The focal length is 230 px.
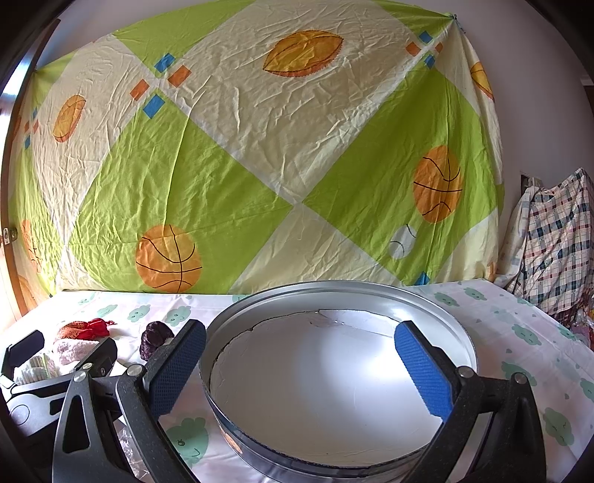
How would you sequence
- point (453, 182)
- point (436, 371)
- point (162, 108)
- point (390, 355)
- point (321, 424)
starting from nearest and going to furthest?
point (436, 371) < point (321, 424) < point (390, 355) < point (162, 108) < point (453, 182)

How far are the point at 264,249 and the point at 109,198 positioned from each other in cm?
33.6

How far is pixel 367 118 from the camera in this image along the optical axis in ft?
1.089

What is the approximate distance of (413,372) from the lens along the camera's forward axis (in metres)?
0.089

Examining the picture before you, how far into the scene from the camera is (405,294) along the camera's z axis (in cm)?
28.0

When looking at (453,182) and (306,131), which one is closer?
(306,131)

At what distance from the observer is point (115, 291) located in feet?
1.321

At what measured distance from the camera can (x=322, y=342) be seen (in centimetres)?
28.3

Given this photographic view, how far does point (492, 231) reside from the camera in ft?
1.246

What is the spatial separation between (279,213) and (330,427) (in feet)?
1.049

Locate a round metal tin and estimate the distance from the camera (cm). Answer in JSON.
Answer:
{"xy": [334, 372], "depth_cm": 22.6}

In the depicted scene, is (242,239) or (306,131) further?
(242,239)

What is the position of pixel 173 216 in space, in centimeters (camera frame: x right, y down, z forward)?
(-21.8, -6.8, 34.9)

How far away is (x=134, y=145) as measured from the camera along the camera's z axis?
0.981 ft

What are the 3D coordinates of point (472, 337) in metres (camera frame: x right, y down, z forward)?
(0.259, 0.122, 0.253)

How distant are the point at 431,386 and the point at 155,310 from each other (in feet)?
1.452

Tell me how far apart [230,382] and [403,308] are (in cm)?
23.8

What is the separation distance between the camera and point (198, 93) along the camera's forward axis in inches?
11.41
